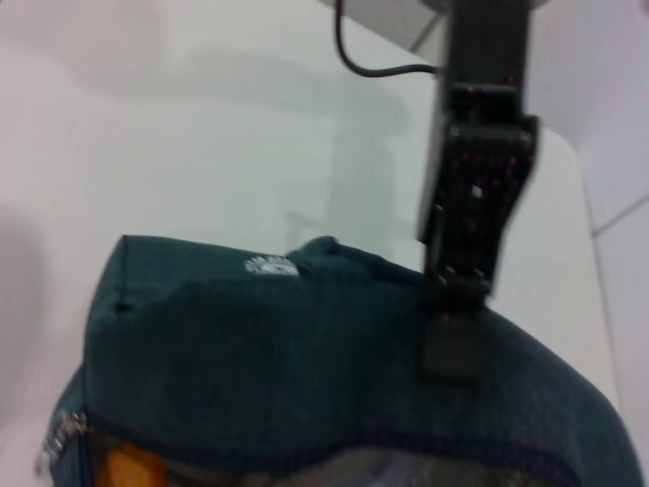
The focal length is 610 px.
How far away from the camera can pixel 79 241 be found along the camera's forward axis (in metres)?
0.408

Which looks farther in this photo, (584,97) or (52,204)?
(584,97)

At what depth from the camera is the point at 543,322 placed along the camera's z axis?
565 mm

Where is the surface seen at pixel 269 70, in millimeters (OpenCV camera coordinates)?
(-59, -167, 588)

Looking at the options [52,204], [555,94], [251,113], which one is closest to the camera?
[52,204]

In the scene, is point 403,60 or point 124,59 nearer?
point 124,59

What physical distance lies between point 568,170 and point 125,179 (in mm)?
472

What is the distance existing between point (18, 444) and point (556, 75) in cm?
64.7

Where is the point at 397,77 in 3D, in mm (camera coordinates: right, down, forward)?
(74, -188, 691)

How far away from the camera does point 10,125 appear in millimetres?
423

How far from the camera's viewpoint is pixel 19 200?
401 mm

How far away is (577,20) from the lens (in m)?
0.702

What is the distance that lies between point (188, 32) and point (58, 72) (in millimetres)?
133

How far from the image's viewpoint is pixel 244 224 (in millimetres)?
484

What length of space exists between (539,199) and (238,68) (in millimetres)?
342

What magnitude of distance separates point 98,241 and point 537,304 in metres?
0.387

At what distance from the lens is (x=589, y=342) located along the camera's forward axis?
1.867 feet

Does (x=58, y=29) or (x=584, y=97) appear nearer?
(x=58, y=29)

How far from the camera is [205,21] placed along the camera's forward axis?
0.574 metres

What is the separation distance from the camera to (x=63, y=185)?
42.2 centimetres

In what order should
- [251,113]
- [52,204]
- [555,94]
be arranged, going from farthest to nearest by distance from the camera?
[555,94]
[251,113]
[52,204]

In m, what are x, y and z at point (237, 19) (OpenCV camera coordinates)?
(-0.091, -0.219, 0.599)

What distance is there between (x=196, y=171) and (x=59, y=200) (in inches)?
4.20
